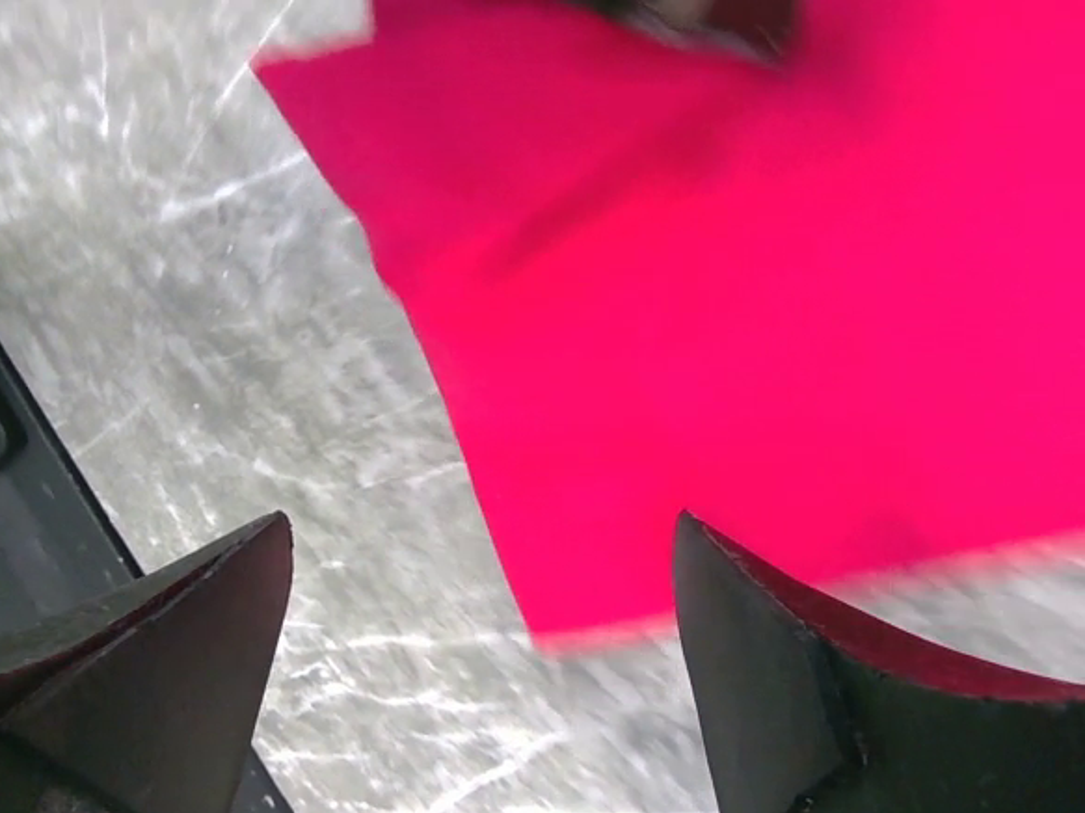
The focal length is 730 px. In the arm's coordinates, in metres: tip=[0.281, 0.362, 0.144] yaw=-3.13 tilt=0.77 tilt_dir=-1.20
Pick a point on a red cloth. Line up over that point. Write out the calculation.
Red cloth: at (763, 298)
Spot straight below the gripper: (597, 446)
Offset right in the picture ≈ 0.052 m
Offset up in the picture ≈ 0.049 m
Picture right, in the arm's axes = (cos(yaw), sin(yaw)) = (cos(-3.13), sin(-3.13)) = (-1.000, -0.012)
Picture up, in the arm's axes = (-sin(yaw), cos(yaw)) = (0.012, -1.000)
Move = offset right × picture right + offset up × picture up = 0.052 × (-1.000, -0.012) + 0.049 × (0.012, -1.000) = (-0.051, -0.050) m
New position = tip + move = (0.281, 0.362) + (-0.051, -0.050) = (0.230, 0.312) m
Distance to move = √((-0.051)² + (-0.050)²) = 0.071 m
Lined up to begin with (within 0.02 m)? 0.071 ≥ 0.02, so no
